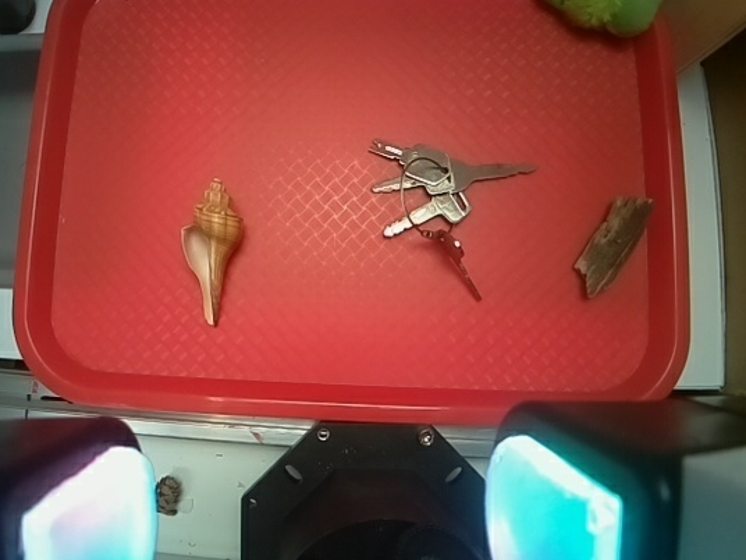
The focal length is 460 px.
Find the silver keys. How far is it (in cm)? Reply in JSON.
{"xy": [434, 190], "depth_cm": 28.6}
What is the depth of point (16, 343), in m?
0.299
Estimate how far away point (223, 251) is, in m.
0.279
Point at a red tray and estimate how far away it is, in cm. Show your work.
Position in the image: (298, 22)
Endpoints: (26, 168), (684, 192)
Apparent size = √((684 - 26)² + (192 - 168)²) = 658 px
Real size ≈ 41.5 cm
Depth = focal length × real size / apparent size = 460 × 41.5 / 658 = 29.0 cm
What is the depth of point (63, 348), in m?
0.290
